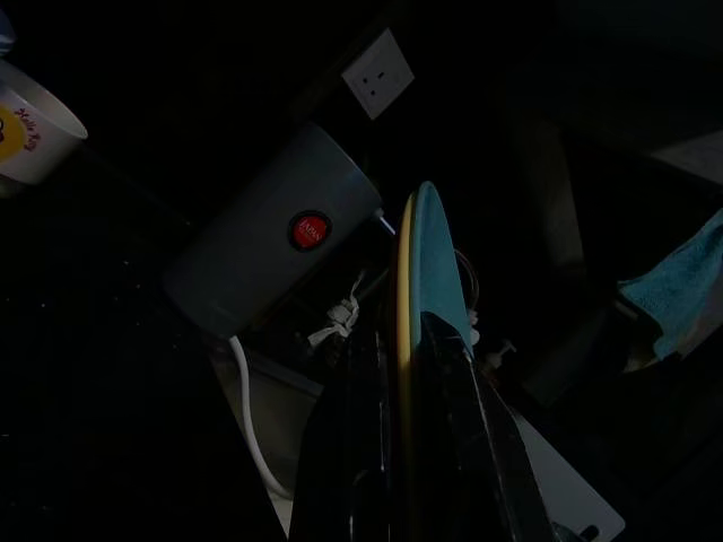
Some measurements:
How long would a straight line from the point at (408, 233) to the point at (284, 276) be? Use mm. Straight line: 388 mm.
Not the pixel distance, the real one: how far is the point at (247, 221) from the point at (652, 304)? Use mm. Looks like 511 mm.
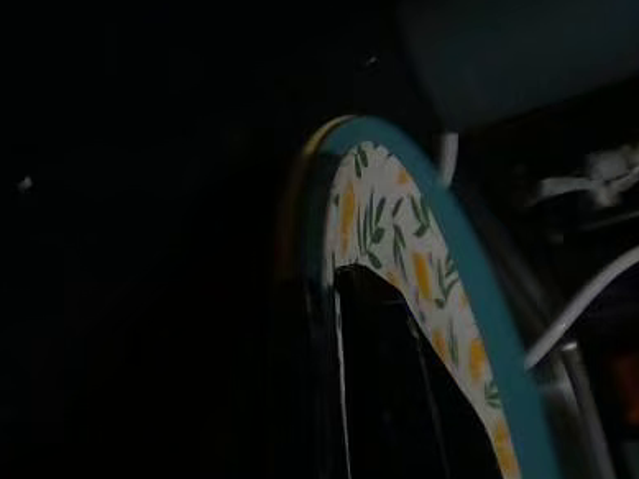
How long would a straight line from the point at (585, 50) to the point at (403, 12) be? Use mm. Straight line: 117 mm.
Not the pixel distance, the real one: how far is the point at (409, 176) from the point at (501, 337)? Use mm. Looks like 84 mm.
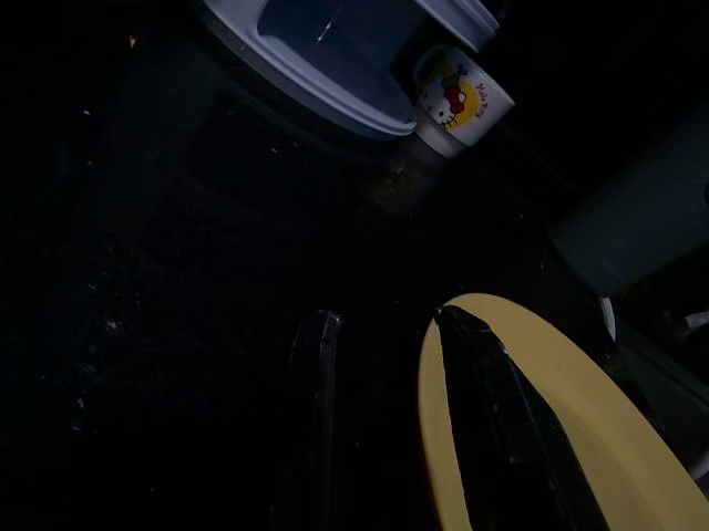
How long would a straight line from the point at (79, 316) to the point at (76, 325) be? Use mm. Straight line: 3 mm.
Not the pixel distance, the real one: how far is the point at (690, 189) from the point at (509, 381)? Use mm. Looks like 469 mm.
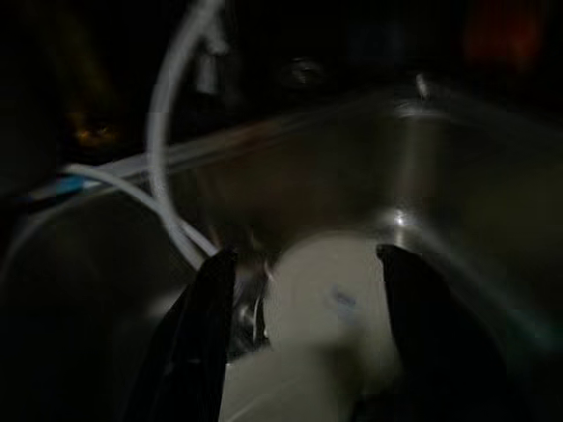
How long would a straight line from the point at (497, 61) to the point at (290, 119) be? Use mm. Straight line: 269 mm.
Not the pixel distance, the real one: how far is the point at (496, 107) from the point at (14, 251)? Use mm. Looks like 455 mm.
